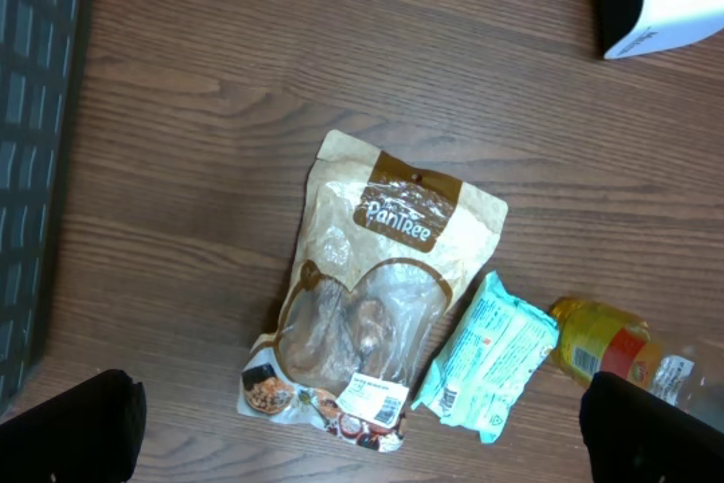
**Question:** What vertical jog, in the end effector's frame, puts the fingertips in line with the white barcode scanner at 648,26?
Options: down 0.076 m | up 0.076 m
**Answer:** up 0.076 m

**Question:** What side-to-side motion aligns the claw with the teal packet at 499,346?
Options: right 0.117 m | left 0.117 m
**Answer:** right 0.117 m

**Question:** lateral delta fingertips to the PanTree snack bag at 401,226
Options: right 0.040 m | left 0.040 m
**Answer:** right 0.040 m

**Question:** How far should the end effector advance along its axis to be level with the teal packet at 499,346?
Options: 0.102 m | 0.196 m | 0.053 m
**Answer:** 0.196 m

**Question:** Determine if the white barcode scanner at 648,26 is positioned left of the end effector.
Options: Yes | No
**Answer:** No

